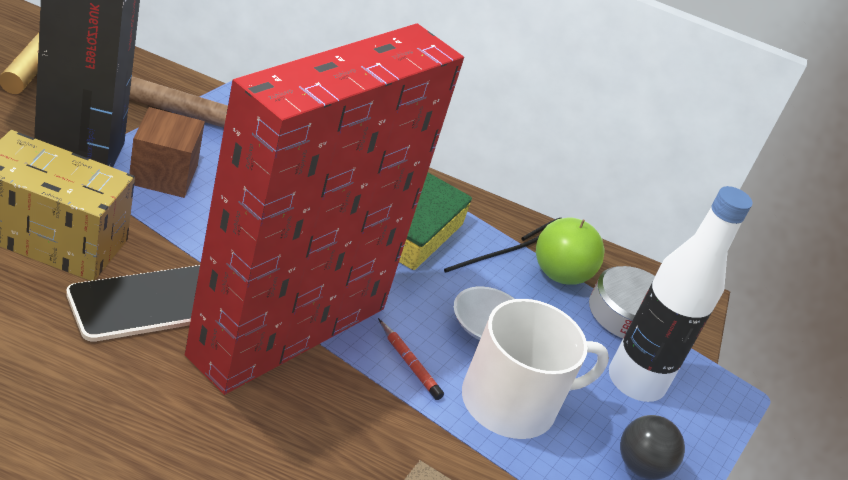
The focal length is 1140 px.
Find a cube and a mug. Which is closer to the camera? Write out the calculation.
Cube: pixel (166, 152), depth ≈ 112.3 cm
Mug: pixel (517, 386), depth ≈ 98.1 cm
Depths: 98.1 < 112.3
Closer: mug
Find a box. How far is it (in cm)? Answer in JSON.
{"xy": [315, 198], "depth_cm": 89.0}
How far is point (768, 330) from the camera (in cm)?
234.4
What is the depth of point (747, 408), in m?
1.130
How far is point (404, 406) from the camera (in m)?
1.019
